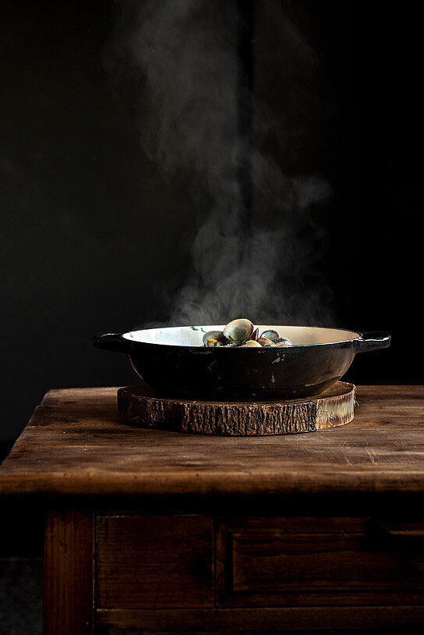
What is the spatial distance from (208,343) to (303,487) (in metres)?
0.43

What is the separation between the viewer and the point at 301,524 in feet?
2.91

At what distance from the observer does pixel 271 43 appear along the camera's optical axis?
2156mm

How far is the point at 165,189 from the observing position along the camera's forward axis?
7.13 feet

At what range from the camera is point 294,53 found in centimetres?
216

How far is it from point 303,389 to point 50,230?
130 centimetres

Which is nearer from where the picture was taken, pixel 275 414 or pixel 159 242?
pixel 275 414

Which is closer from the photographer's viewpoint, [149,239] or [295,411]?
[295,411]

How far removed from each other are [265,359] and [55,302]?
4.22 ft

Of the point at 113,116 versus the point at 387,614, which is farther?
the point at 113,116

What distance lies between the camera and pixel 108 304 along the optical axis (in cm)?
219

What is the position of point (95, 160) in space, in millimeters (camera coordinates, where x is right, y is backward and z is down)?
(-356, -2151, -483)

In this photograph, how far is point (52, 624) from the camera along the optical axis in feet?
2.82

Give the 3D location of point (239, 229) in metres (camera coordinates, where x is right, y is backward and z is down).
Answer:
(0.09, -2.17, -0.27)

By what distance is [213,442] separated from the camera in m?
1.01

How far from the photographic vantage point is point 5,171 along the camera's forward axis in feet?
7.01

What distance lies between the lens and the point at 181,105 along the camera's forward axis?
216cm

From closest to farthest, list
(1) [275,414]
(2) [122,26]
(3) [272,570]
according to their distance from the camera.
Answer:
(3) [272,570] → (1) [275,414] → (2) [122,26]

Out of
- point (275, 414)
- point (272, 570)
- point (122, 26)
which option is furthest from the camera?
point (122, 26)

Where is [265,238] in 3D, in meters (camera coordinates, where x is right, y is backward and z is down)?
(0.17, -2.17, -0.24)

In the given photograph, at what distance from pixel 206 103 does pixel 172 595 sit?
5.33 feet

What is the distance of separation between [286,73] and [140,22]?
476 mm

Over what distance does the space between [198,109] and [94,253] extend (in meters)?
0.55
